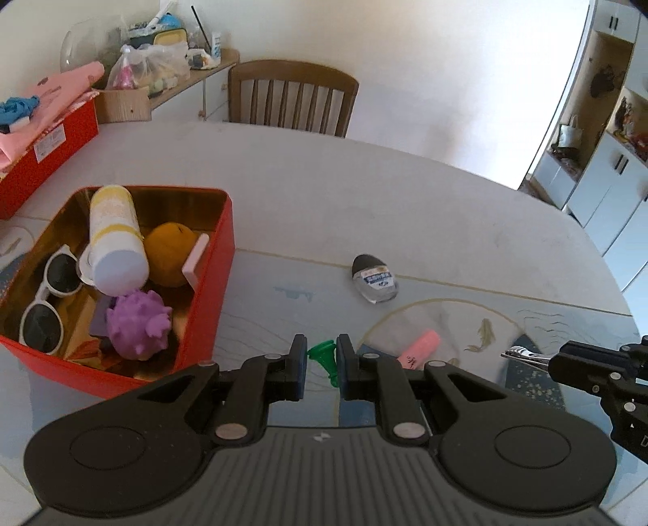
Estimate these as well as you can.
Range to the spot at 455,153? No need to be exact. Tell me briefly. About 111 centimeters.
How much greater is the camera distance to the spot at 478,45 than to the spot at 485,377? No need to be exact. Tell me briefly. It's 52 centimeters farther away.
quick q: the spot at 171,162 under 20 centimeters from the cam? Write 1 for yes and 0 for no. 0
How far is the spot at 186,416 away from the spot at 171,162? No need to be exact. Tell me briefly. Estimated: 42 centimeters.
